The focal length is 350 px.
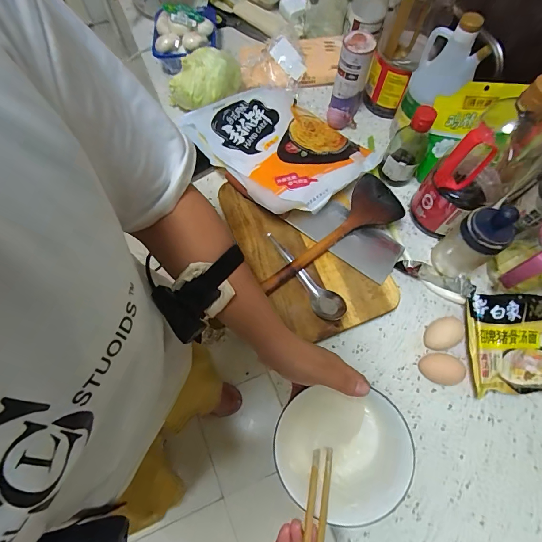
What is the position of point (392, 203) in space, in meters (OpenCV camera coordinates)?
(0.192, -0.107, 0.546)

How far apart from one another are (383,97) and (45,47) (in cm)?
59.1

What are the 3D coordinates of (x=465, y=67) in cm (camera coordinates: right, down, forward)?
(28.7, -30.0, 50.8)

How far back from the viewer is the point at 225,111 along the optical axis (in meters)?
0.58

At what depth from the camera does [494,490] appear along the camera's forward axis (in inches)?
17.61

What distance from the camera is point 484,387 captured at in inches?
18.36

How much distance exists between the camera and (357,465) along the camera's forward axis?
1.328 ft

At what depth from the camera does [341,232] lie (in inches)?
21.16

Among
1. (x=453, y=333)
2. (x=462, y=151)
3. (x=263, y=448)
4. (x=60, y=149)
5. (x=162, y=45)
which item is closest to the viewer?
(x=60, y=149)

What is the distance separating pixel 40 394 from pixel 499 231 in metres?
0.51

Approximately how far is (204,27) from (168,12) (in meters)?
0.07

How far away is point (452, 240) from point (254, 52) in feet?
1.79

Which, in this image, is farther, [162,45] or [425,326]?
[162,45]

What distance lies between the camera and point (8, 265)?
0.560 ft

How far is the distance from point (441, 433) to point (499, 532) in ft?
0.40

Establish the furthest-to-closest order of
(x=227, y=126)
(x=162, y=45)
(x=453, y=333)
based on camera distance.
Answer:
(x=162, y=45), (x=227, y=126), (x=453, y=333)

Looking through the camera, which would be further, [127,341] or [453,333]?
[453,333]

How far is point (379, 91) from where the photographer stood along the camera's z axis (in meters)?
0.64

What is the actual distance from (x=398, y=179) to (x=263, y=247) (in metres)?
0.26

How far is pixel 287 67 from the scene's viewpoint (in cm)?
67.1

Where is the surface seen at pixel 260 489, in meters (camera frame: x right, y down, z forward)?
(-0.034, 0.710, 1.135)

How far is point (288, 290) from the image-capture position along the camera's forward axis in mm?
523
